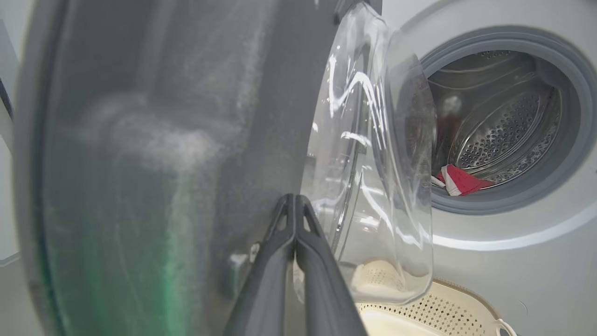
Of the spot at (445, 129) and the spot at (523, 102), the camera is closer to the spot at (523, 102).
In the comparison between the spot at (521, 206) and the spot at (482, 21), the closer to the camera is the spot at (482, 21).
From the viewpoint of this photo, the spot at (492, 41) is 12.3 inches away.
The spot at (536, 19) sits 11.0 inches from the camera.
